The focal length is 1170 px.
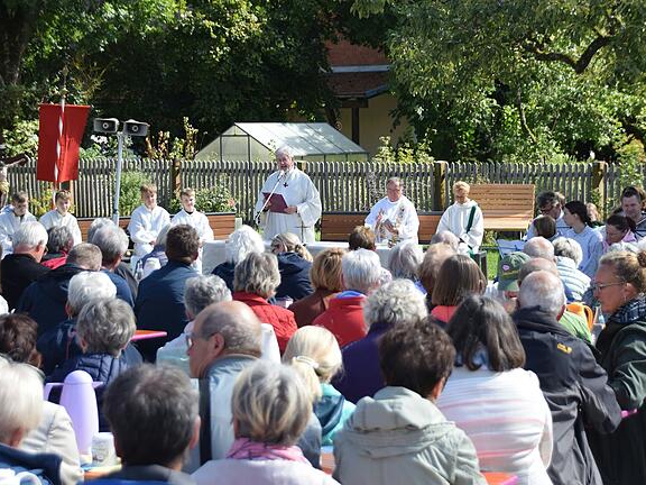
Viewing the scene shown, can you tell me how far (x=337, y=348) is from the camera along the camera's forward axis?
15.3 feet

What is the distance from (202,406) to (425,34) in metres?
12.4

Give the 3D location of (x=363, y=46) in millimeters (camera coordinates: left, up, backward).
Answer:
(-1231, 5885, -35260)

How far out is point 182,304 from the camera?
774 cm

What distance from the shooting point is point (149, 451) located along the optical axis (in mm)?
3229

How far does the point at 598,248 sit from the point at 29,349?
6.85m

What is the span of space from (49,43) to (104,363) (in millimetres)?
25897

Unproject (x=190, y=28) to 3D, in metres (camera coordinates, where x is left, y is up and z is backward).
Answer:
(3.49, 5.61, -30.94)

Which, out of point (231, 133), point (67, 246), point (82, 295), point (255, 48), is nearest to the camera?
point (82, 295)

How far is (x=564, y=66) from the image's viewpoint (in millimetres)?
25937

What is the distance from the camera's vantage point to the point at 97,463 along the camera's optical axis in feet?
14.8

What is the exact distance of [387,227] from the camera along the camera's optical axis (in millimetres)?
13624

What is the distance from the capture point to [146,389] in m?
3.28

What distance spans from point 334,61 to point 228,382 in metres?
34.2

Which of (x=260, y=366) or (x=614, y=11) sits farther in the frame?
(x=614, y=11)

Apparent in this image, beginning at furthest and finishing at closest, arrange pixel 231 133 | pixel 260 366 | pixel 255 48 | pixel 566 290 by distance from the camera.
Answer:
1. pixel 255 48
2. pixel 231 133
3. pixel 566 290
4. pixel 260 366

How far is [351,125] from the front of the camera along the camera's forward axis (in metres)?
36.6

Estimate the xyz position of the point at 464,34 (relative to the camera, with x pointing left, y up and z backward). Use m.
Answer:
(-1.88, 2.76, -15.51)

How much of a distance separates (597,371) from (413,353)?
1.44 meters

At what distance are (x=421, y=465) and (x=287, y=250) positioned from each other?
16.8ft

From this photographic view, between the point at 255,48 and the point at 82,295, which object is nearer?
the point at 82,295

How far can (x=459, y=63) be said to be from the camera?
1607cm

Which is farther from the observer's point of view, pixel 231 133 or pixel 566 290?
pixel 231 133
